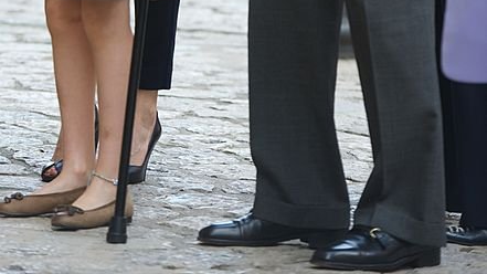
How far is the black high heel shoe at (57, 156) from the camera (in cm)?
974.2
